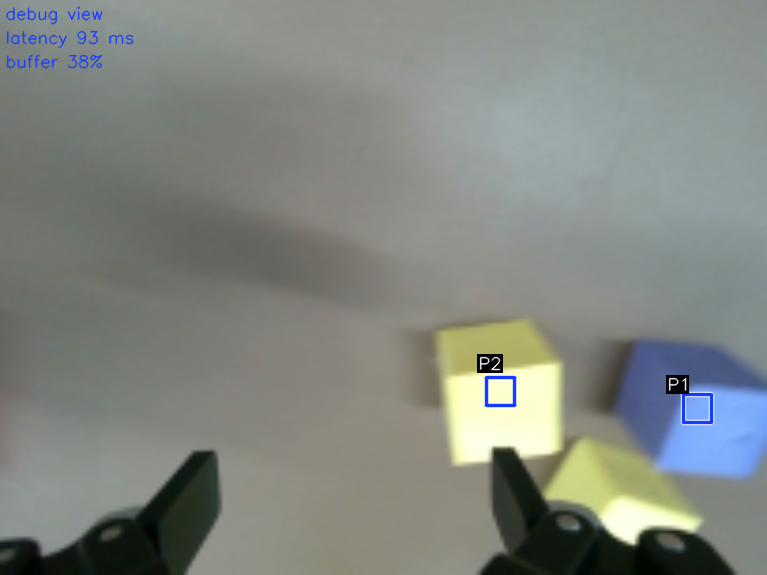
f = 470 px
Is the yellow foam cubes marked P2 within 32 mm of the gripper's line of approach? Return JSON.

{"answer": false}

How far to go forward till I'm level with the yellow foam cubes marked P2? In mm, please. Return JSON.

{"answer_mm": 97}

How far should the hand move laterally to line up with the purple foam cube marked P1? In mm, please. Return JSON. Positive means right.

{"right_mm": 195}

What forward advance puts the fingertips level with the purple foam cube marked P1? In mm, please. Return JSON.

{"answer_mm": 103}

